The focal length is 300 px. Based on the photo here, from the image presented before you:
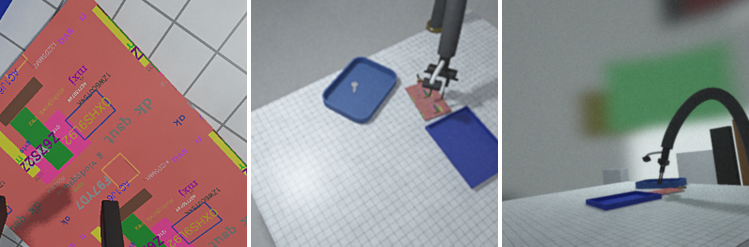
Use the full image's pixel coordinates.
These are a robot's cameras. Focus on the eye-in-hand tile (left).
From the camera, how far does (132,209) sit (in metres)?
0.161

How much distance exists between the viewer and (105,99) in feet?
0.496

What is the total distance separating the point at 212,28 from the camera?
0.516 ft

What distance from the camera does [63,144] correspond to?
15.4 centimetres

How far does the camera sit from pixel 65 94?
150mm

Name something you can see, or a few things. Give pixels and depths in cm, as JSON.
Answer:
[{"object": "book", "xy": [132, 152], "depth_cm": 15.6}]

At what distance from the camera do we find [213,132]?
0.156 meters
